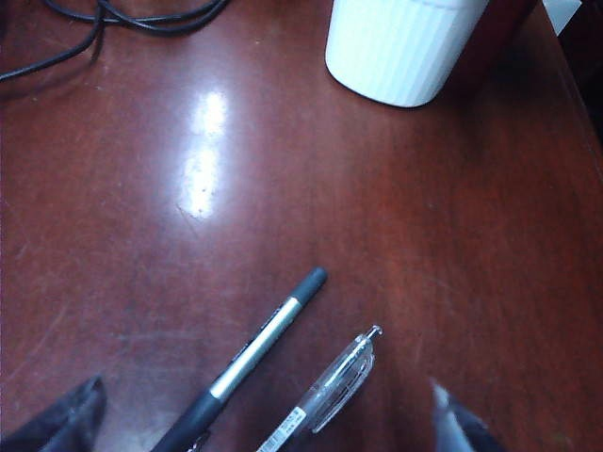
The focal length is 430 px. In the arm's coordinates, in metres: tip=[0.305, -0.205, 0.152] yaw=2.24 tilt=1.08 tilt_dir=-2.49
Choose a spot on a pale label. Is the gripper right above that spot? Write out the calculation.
Pale label: at (284, 429)
Going straight down, the gripper lands at: (273, 450)
Error right in the picture ≈ 0.005 m
Error up in the picture ≈ 0.008 m
Picture right, in the arm's axes = (cos(yaw), sin(yaw)) = (cos(2.24), sin(2.24)) = (-0.620, 0.784)
Picture up, in the arm's axes = (-sin(yaw), cos(yaw)) = (-0.784, -0.620)
Move = error right × picture right + error up × picture up = 0.005 × (-0.620, 0.784) + 0.008 × (-0.784, -0.620) = (-0.009, -0.001) m
New position = tip + move = (0.305, -0.205) + (-0.009, -0.001) = (0.296, -0.206) m
Distance to move = √((-0.009)² + (-0.001)²) = 0.009 m
Lined up (within 0.02 m)? 0.009 < 0.02, so yes
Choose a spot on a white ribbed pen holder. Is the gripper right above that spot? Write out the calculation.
White ribbed pen holder: at (401, 52)
Going straight down, the gripper lands at: (273, 450)
Error right in the picture ≈ 0.064 m
Error up in the picture ≈ 0.210 m
Picture right, in the arm's axes = (cos(yaw), sin(yaw)) = (cos(2.24), sin(2.24)) = (-0.620, 0.784)
Picture up, in the arm's axes = (-sin(yaw), cos(yaw)) = (-0.784, -0.620)
Move = error right × picture right + error up × picture up = 0.064 × (-0.620, 0.784) + 0.210 × (-0.784, -0.620) = (-0.204, -0.080) m
New position = tip + move = (0.305, -0.205) + (-0.204, -0.080) = (0.101, -0.285) m
Distance to move = √((-0.204)² + (-0.080)²) = 0.219 m
Lined up (within 0.02 m)? 0.219 ≥ 0.02, so no
